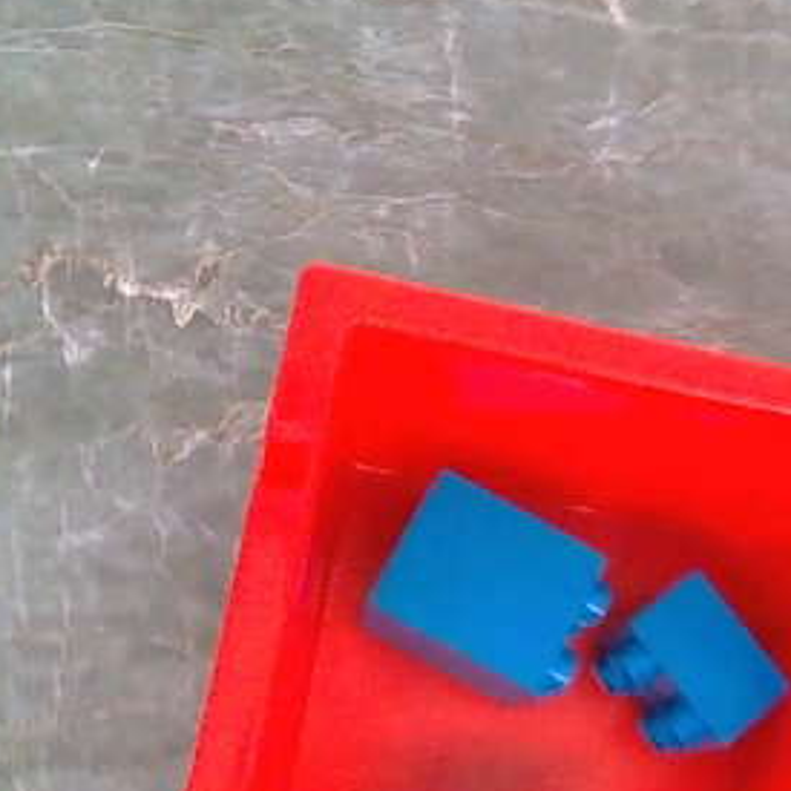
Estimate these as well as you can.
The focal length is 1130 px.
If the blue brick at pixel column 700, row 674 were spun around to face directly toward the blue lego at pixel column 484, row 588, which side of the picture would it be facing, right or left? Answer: left
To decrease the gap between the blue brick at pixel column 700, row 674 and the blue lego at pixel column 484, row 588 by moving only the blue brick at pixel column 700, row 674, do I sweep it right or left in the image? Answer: left
